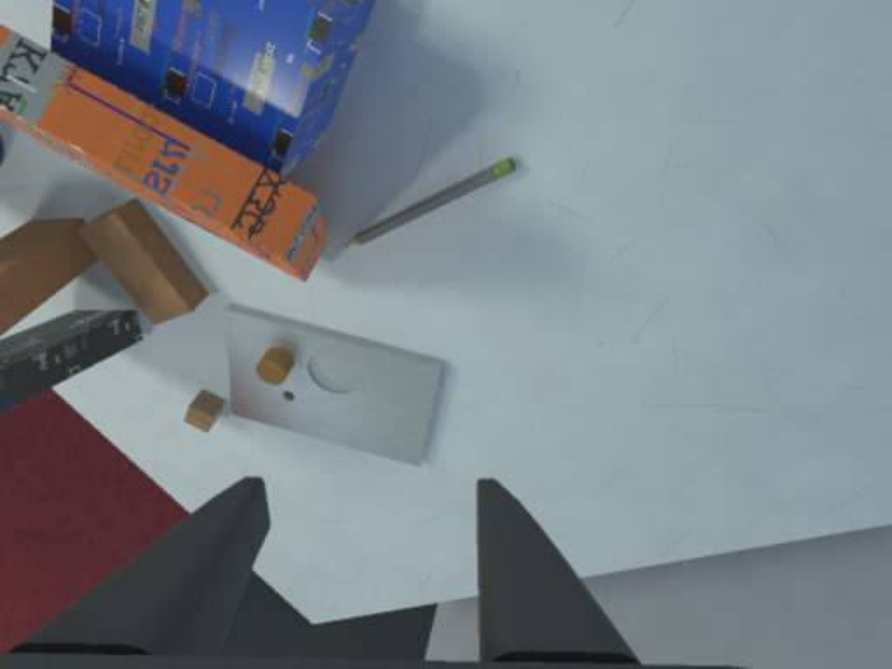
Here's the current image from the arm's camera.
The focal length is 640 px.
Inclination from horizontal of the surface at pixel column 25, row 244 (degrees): 90
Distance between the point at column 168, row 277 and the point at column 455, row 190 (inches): 9
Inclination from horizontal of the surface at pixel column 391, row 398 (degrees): 0
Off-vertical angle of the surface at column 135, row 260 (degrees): 90
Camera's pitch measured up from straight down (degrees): 38
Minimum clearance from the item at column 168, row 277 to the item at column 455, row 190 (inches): 5
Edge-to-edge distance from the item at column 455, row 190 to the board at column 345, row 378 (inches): 3
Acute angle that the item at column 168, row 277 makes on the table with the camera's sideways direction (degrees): 64
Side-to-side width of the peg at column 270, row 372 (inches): 1
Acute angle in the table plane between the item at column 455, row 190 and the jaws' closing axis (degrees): 30
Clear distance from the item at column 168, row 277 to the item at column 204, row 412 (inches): 3
